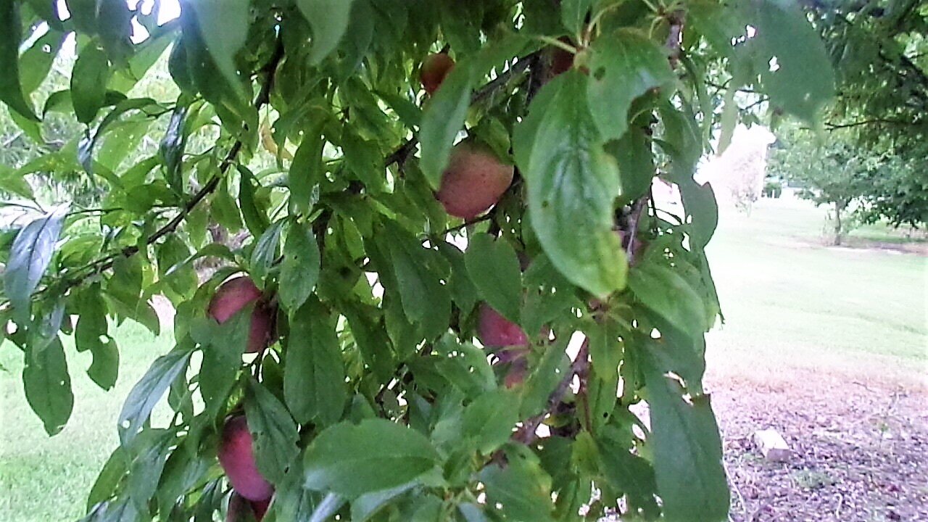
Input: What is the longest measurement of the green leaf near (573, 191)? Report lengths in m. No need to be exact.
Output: 0.09 metres or so.
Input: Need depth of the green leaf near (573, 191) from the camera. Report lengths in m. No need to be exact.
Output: 0.46 metres or so.
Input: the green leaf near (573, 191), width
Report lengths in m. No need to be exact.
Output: Looks like 0.04 metres.
